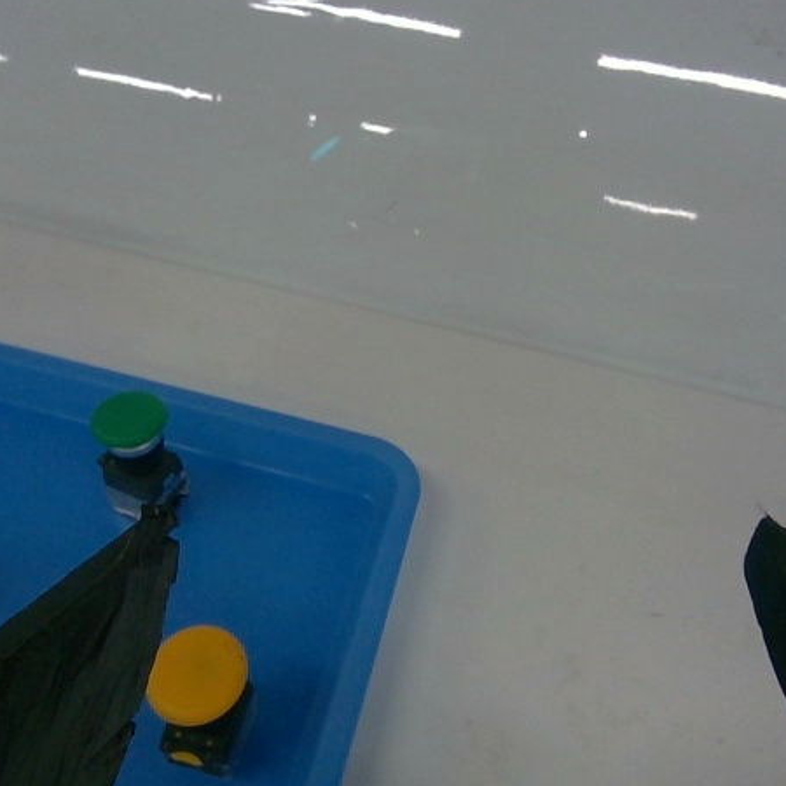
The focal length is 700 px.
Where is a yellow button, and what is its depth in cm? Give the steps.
Pixel: (196, 675)
Edges: (197, 626), (197, 723)
Size in the image = 723 − 626 = 97 px
Actual size ≈ 3.6 cm
Distance from the camera = focal length × actual size / size in the image = 700 × 3.6 / 97 = 26.0 cm
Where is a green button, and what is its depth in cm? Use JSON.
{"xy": [128, 421], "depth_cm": 34.8}
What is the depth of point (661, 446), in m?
0.48
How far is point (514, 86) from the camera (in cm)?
50.1
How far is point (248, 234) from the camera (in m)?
0.58
